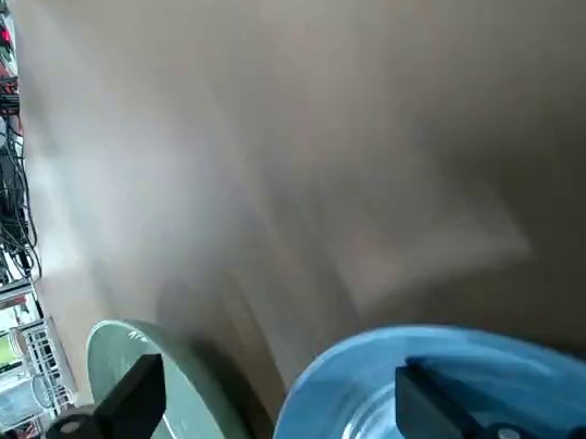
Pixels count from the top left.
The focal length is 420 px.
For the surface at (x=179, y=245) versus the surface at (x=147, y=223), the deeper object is the surface at (x=147, y=223).
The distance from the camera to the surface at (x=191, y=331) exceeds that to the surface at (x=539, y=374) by 20 cm.
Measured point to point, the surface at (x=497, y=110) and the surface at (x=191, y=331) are 26 cm apart.
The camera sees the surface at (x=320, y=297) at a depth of 17 cm.
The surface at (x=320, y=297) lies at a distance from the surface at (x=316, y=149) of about 6 cm.
